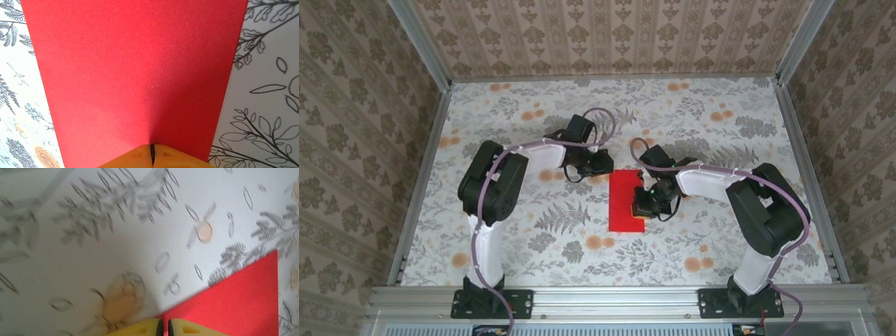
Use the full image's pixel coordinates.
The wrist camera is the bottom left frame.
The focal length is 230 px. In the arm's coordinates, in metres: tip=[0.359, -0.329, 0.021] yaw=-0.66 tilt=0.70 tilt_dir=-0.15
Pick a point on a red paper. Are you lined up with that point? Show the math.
Red paper: at (235, 303)
Where the gripper would land if lowered vertically: (161, 325)
Offset right in the picture ≈ 0.050 m
Offset up in the picture ≈ -0.003 m
Picture right, in the arm's axes = (cos(yaw), sin(yaw)) = (cos(-0.66), sin(-0.66)) = (0.790, -0.613)
Picture up, in the arm's axes = (-sin(yaw), cos(yaw)) = (0.613, 0.790)
Move = offset right × picture right + offset up × picture up = 0.050 × (0.790, -0.613) + (-0.003) × (0.613, 0.790) = (0.038, -0.033) m
Target = tip + move = (0.359, -0.329) + (0.038, -0.033) = (0.397, -0.362) m
Distance to move = √(0.038² + (-0.033)²) = 0.050 m
Lined up (within 0.02 m)? 0.050 ≥ 0.02, so no
